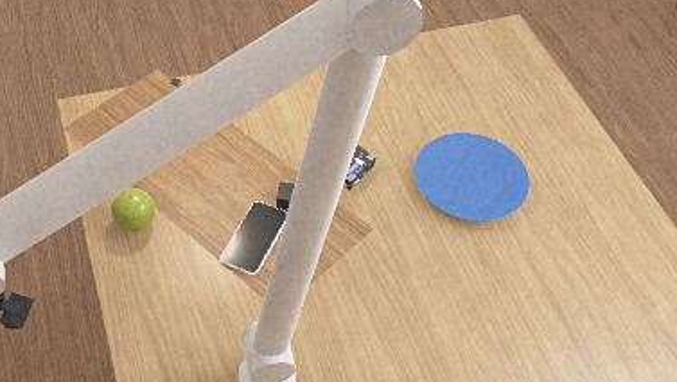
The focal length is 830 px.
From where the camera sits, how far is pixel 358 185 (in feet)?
5.352

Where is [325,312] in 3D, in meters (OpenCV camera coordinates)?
(-0.022, 0.212, 1.442)

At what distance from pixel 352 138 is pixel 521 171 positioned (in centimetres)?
85.2

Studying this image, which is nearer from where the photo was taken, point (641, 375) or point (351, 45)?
point (351, 45)

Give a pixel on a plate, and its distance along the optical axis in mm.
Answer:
(471, 176), 1666 mm

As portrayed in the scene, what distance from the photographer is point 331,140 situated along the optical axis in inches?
34.81

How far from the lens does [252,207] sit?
156.4 centimetres

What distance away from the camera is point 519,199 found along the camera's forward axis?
5.317ft

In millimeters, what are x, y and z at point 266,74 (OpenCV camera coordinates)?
(-65, -106, 757)

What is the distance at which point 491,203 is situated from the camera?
1.625m

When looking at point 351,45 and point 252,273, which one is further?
point 252,273

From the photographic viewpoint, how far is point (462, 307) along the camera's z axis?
1475 mm

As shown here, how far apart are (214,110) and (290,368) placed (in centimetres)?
59.4

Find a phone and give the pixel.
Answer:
(254, 237)

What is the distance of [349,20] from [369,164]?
0.890 meters

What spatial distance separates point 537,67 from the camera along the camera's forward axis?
1.893m

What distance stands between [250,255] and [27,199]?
757mm

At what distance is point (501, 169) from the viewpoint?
5.515 feet
